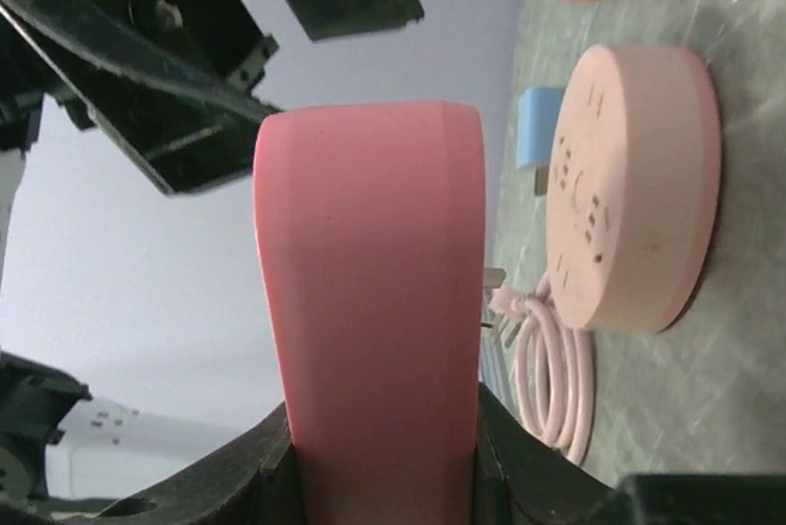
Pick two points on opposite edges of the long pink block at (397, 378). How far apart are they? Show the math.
Actual size ≈ 3.0 cm
Edges: (283, 378), (477, 378)
Size in pixels = 477 - 283 = 194 px
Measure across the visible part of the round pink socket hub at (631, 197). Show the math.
Actual size ≈ 9.0 cm
Edges: (620, 330), (645, 47)
Size in pixels = √((645 - 620)² + (330 - 47)²) = 284 px
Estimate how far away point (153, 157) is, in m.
0.26
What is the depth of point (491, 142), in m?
0.63
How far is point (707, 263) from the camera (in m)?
0.18
